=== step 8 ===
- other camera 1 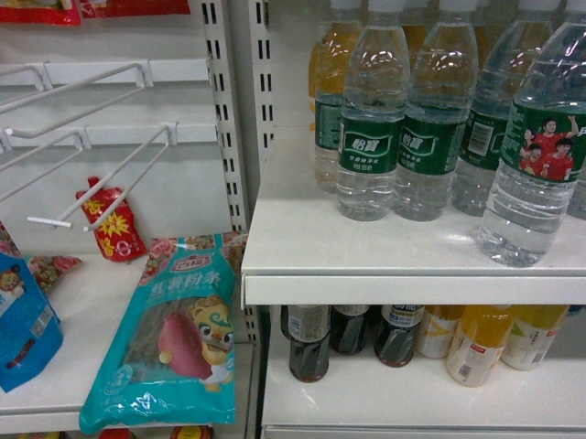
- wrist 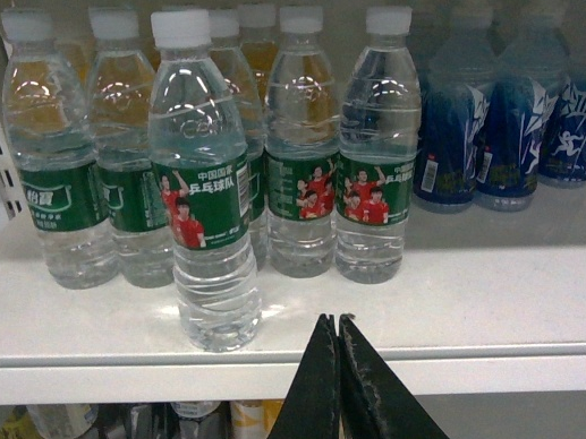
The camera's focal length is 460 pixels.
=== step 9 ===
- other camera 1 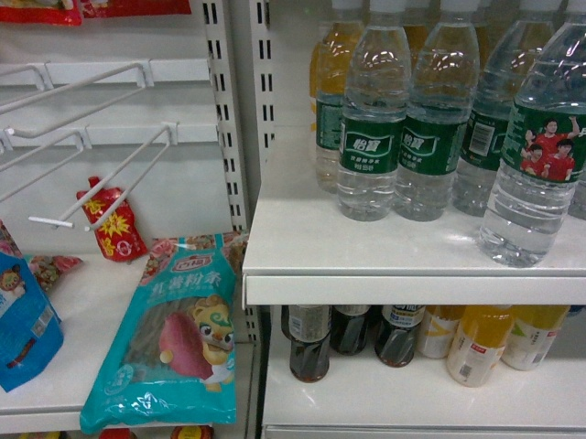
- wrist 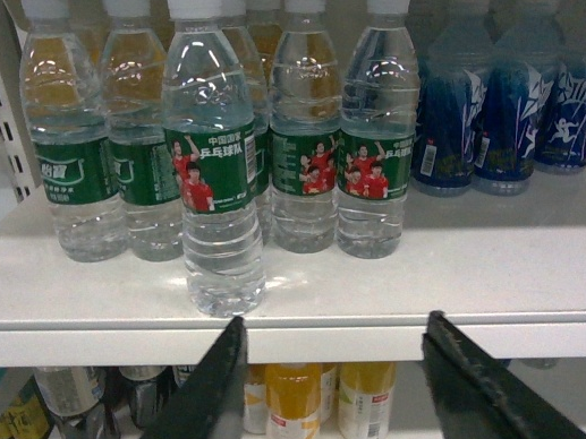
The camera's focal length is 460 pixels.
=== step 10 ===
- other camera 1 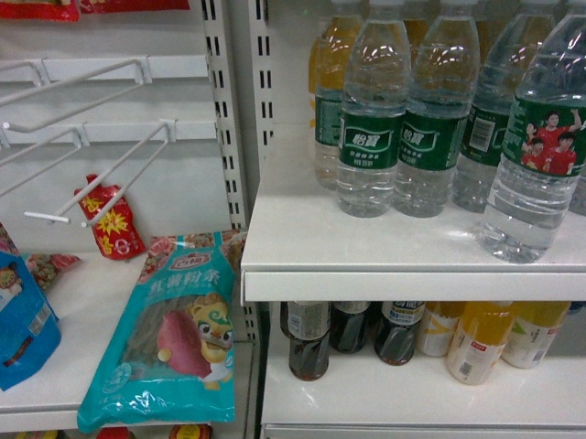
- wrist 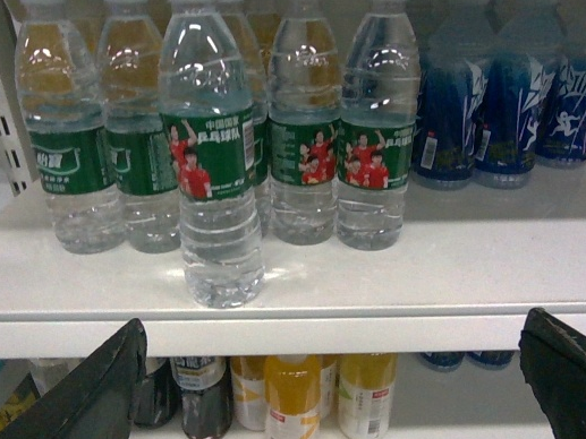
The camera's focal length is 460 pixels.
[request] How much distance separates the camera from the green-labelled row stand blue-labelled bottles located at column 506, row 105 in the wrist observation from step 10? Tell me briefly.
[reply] 501 millimeters.
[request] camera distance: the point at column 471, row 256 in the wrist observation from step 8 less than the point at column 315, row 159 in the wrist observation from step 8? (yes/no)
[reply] No
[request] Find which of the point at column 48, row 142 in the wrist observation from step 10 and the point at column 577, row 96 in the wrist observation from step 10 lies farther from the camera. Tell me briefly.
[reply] The point at column 577, row 96 in the wrist observation from step 10 sits farther back.
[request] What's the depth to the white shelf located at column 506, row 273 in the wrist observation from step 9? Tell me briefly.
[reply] Roughly 403 millimeters from the viewpoint.
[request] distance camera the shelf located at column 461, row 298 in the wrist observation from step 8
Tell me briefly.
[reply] Maybe 393 millimeters.
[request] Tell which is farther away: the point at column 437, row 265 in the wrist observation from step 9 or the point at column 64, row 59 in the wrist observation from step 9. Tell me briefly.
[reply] The point at column 437, row 265 in the wrist observation from step 9 is farther.
